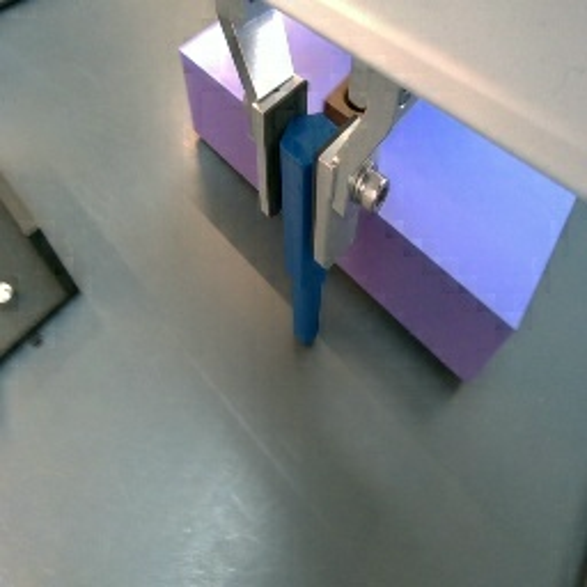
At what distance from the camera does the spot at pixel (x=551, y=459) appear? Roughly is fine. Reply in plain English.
About 19 cm from the camera.
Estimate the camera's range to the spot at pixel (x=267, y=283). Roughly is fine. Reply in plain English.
The depth is 23 cm.
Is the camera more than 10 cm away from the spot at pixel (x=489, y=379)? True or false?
True
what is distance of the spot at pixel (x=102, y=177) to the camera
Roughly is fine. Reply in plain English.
The spot at pixel (x=102, y=177) sits about 26 cm away.
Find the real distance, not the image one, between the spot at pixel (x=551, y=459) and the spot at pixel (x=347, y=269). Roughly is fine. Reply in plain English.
Close to 13 cm.
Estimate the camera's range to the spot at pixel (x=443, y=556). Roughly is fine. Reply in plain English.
Maybe 17 cm.
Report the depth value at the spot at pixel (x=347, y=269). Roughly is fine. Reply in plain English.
Estimated at 22 cm.
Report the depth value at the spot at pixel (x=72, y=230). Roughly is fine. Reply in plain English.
Around 24 cm.
